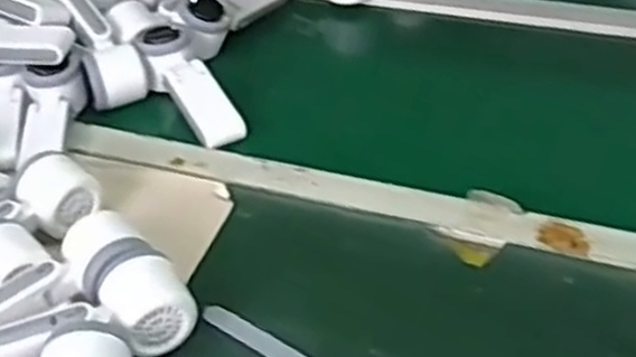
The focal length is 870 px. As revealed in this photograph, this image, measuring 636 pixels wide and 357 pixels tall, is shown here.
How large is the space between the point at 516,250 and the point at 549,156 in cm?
33.9

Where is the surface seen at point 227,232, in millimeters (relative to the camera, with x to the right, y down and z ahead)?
(-73, 43, 700)

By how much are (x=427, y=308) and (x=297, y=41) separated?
0.428m

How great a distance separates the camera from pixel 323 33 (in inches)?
39.35

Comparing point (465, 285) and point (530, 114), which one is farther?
point (530, 114)

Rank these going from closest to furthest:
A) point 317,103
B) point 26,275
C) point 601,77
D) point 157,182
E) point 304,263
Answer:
1. point 26,275
2. point 304,263
3. point 157,182
4. point 317,103
5. point 601,77

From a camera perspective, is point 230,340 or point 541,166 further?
point 541,166

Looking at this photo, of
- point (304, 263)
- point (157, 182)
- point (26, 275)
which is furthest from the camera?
point (157, 182)

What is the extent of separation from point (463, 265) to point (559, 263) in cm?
6.8

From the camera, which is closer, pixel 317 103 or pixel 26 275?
pixel 26 275

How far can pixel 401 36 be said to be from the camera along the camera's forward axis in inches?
40.12

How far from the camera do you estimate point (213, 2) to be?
88.8cm

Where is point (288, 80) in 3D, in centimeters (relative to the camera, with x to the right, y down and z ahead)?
(-3.1, -10.3, 90.6)

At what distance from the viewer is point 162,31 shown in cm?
86.1

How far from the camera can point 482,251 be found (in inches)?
26.82

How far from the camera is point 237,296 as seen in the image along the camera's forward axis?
25.54 inches

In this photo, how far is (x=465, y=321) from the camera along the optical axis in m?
0.630

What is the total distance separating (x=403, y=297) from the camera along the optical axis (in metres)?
0.650

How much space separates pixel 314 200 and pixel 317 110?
6.91 inches

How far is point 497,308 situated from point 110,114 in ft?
1.390

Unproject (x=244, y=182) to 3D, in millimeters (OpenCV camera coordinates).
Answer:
(-63, 4, 746)

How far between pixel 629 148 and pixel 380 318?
465mm

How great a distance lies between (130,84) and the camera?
84.0 cm
